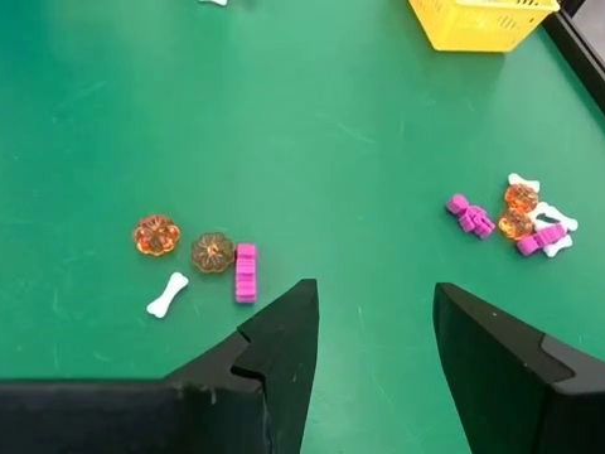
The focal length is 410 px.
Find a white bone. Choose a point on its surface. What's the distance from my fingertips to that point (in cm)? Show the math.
Where the fingertips would meet: at (381, 298), depth ≈ 10.9 cm
White bone: at (156, 308), depth ≈ 21.3 cm
Forward = object depth - fingertip depth = 21.3 - 10.9 = 10.4 cm
Right of the fingertips ≈ -10.7 cm
Down from the fingertips ≈ 2.3 cm
Straight-line distance = √(forward² + right² + down²) = √(10.4² + (-10.7)² + 2.3²) = 15.1 cm
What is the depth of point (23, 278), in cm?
20.9
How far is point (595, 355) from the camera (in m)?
0.26
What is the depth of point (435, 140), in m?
0.33
